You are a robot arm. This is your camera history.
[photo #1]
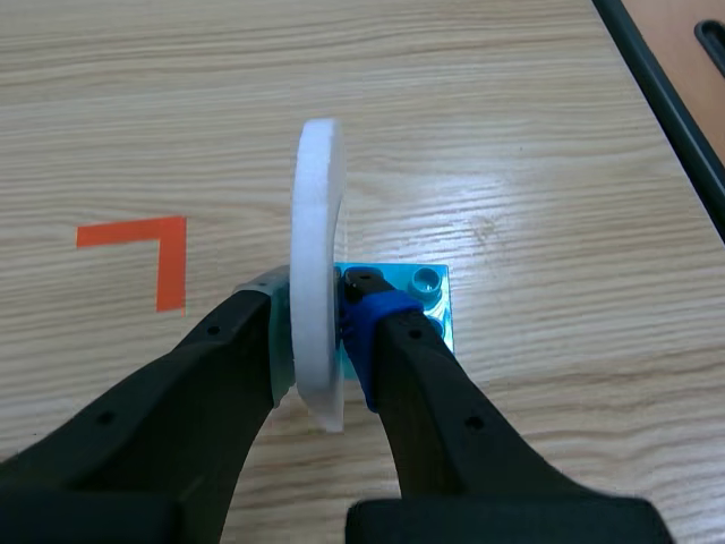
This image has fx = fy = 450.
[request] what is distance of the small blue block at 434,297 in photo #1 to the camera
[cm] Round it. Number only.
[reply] 13
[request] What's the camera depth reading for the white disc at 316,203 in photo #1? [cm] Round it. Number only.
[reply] 9
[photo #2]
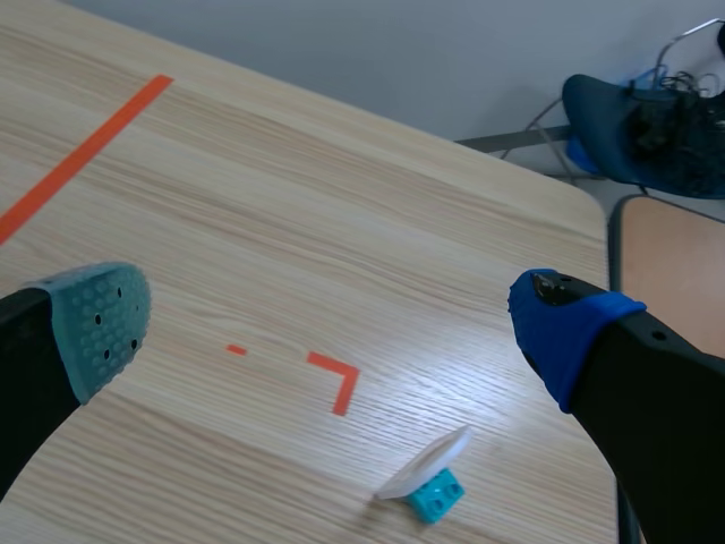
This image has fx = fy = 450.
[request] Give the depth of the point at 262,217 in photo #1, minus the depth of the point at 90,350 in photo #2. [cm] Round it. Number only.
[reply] 10
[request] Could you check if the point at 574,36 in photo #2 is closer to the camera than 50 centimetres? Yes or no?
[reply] no
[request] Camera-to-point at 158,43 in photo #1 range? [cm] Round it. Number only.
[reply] 23
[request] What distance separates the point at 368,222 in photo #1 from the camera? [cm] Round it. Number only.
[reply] 19
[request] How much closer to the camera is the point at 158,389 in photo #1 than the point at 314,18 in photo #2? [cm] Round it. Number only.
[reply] 105
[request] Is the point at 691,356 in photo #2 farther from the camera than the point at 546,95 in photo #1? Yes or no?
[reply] no
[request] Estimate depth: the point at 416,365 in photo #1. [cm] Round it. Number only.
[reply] 8
